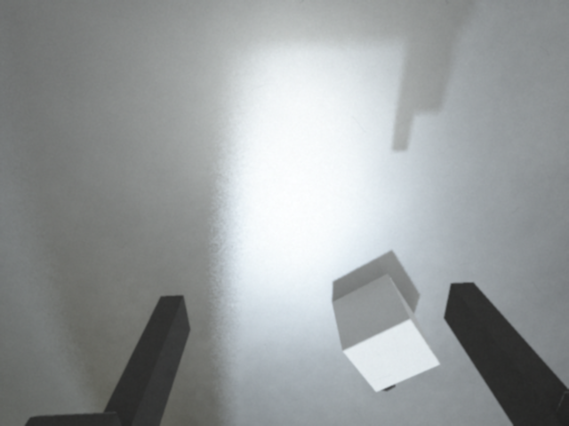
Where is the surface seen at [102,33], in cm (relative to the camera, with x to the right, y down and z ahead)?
(-8.0, -8.0, 14.8)

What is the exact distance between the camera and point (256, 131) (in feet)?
0.55

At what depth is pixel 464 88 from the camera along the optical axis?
160mm

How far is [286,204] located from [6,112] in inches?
5.67

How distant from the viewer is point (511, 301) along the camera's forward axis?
0.712ft

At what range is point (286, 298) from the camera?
213 mm

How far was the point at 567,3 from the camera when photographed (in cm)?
14.6

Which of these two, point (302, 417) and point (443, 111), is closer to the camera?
point (443, 111)

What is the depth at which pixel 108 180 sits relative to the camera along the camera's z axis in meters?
0.18

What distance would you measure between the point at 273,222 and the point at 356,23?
0.10m

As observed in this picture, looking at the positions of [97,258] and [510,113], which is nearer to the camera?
[510,113]

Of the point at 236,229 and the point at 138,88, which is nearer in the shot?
the point at 138,88

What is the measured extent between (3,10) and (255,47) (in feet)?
0.36

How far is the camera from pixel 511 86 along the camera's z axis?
0.16 meters

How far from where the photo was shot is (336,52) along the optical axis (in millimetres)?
153

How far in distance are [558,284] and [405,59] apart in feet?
0.57

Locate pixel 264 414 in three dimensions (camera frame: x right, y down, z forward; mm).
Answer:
(-16, 158, 262)
